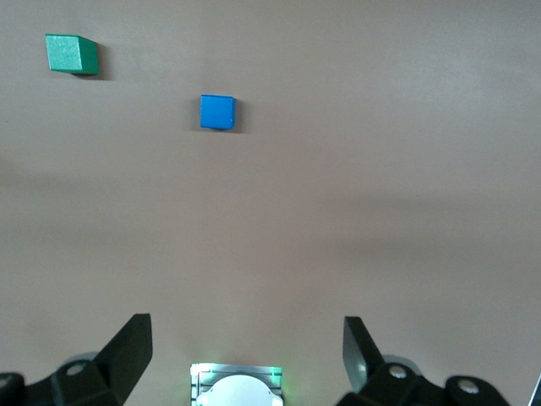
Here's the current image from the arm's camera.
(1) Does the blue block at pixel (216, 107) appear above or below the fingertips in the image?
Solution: Above
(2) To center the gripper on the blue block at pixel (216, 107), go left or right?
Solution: Left
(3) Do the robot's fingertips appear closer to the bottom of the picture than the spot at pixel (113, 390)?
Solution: No
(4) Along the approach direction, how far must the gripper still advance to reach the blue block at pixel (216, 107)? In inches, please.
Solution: 14.1 in
